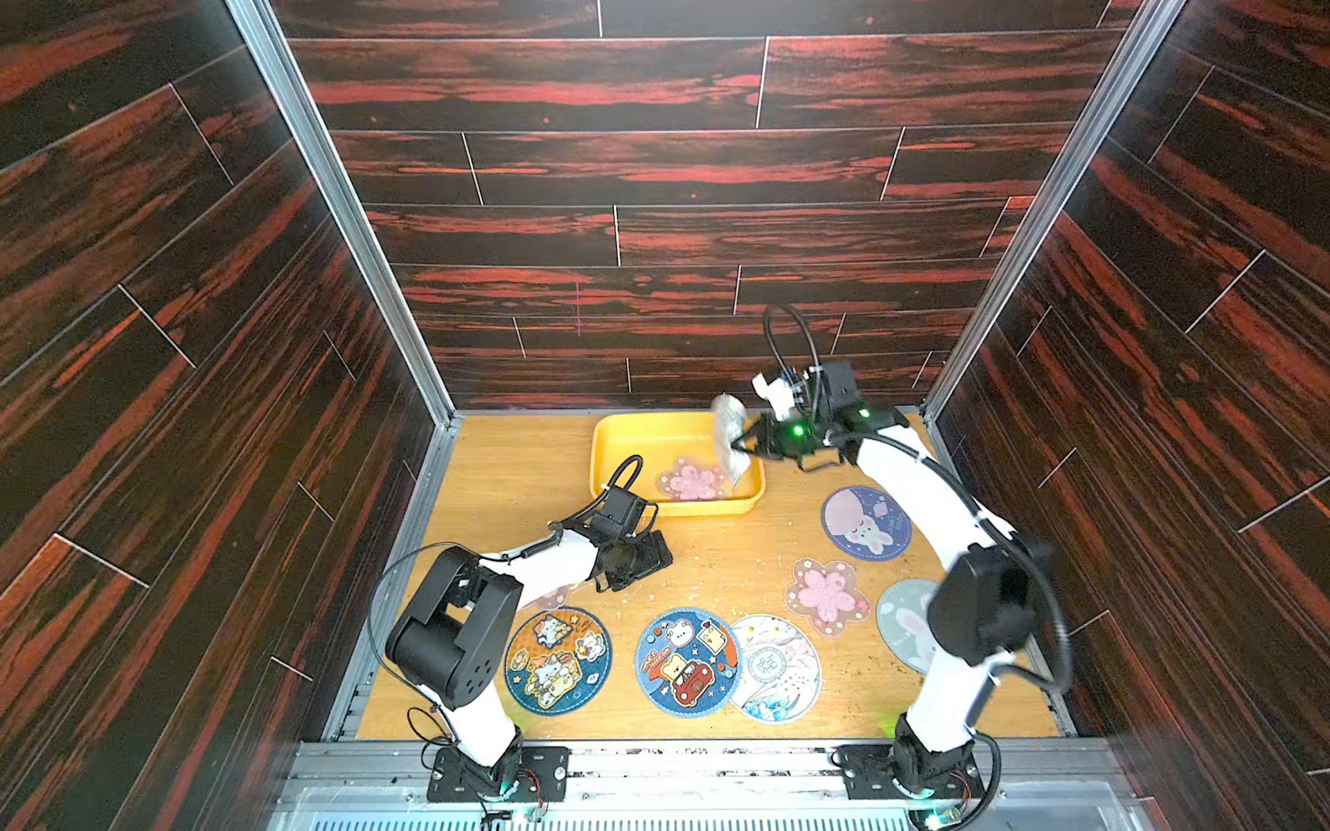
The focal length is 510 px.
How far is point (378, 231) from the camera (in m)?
0.910
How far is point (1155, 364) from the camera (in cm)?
68.4
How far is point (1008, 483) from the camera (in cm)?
98.4
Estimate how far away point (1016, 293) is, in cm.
96.3
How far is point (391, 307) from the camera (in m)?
0.993
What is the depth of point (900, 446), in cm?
57.6
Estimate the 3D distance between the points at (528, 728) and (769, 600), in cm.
45.5
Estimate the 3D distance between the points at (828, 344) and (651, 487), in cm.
48.9
